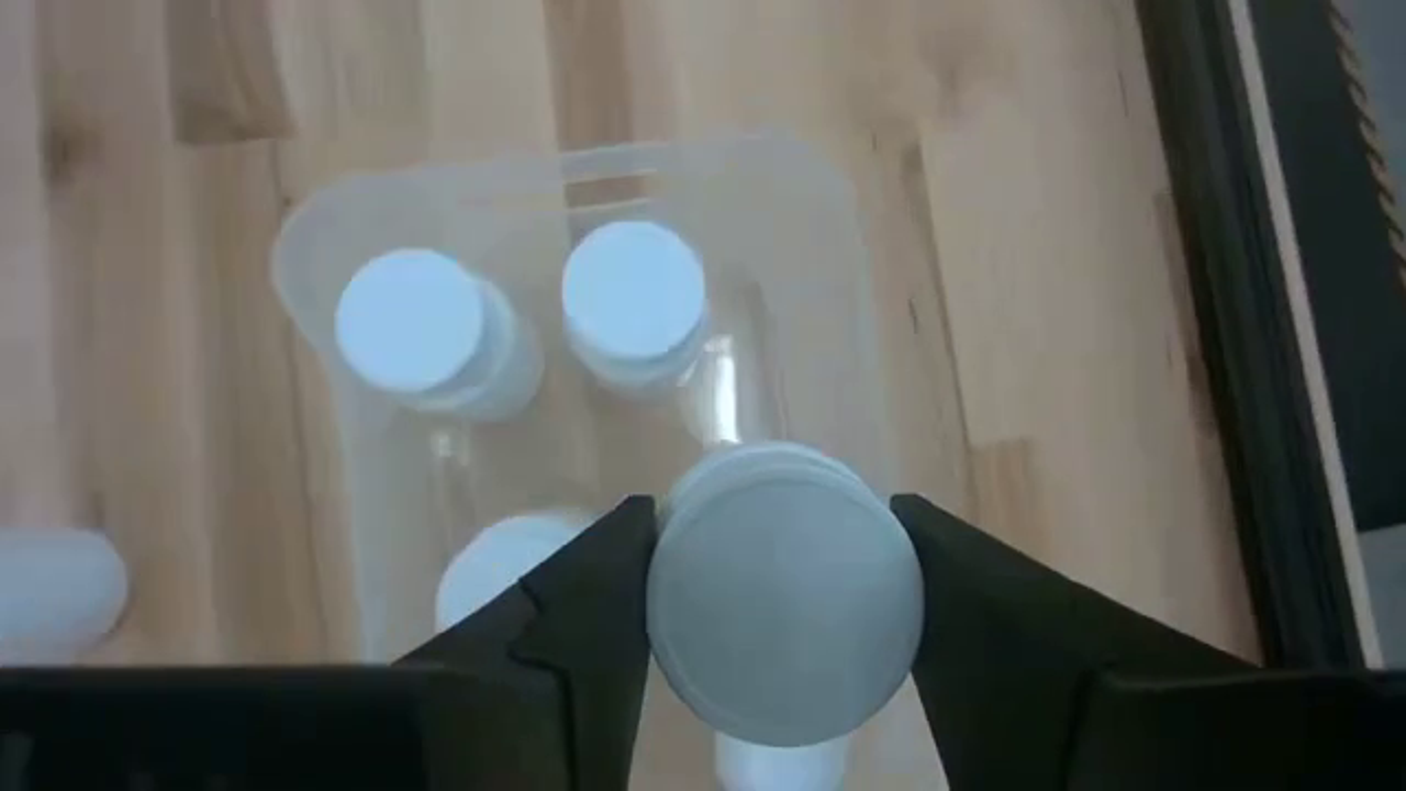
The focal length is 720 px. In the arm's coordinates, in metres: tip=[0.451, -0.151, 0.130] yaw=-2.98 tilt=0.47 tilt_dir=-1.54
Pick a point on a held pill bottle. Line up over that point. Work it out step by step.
Held pill bottle: at (785, 592)
Where the gripper would land: (774, 521)
Error right in the image: about -0.002 m
Error up in the image: about -0.007 m
Image right, in the arm's axes = (cos(yaw), sin(yaw)) = (cos(-2.98), sin(-2.98)) = (-0.987, -0.161)
Image up, in the arm's axes = (-sin(yaw), cos(yaw)) = (0.161, -0.987)
Move = error right * image right + error up * image up = -0.002 * (-0.987, -0.161) + (-0.007) * (0.161, -0.987) = (0.001, 0.007) m
New position = tip + move = (0.451, -0.151) + (0.001, 0.007) = (0.452, -0.144) m
Distance to move = sqrt(0.001^2 + 0.007^2) = 0.007 m
Lined up to begin with (within 0.02 m)? 0.007 < 0.02, so yes
